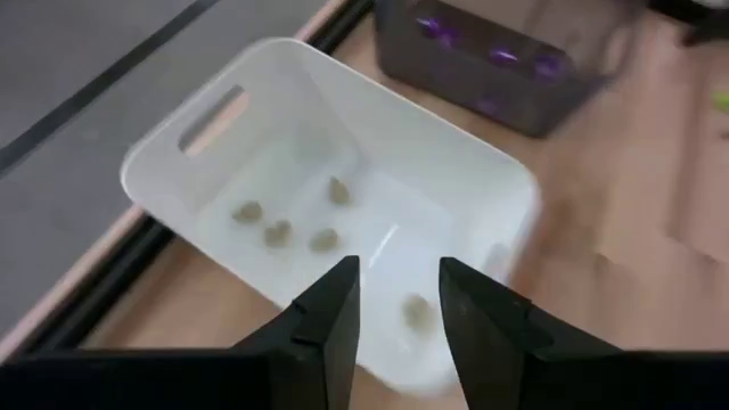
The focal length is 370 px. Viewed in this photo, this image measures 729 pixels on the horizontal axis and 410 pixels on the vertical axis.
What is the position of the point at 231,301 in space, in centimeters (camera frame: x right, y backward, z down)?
(-8.9, -24.1, 6.1)

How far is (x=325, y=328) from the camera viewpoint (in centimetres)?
6.4

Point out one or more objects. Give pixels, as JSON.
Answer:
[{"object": "dark grey bin", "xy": [500, 57]}]

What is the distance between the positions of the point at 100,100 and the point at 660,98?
160.7 cm

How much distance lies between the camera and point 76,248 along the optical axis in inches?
43.26

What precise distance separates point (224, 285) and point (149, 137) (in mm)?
104

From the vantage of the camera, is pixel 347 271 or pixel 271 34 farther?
pixel 271 34

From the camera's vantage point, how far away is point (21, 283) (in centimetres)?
104.9

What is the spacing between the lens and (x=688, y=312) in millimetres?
262

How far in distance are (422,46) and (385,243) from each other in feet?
0.515

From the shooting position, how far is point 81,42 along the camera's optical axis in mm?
1425

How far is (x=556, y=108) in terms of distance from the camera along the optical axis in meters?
0.285

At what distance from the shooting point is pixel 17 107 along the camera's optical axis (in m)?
1.282

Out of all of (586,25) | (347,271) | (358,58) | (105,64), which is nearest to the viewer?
(347,271)

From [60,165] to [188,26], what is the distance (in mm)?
732

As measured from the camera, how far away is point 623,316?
10.12 inches

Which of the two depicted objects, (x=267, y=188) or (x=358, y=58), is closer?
(x=267, y=188)

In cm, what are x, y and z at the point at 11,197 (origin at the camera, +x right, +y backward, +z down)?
(-111.7, -114.7, -3.4)
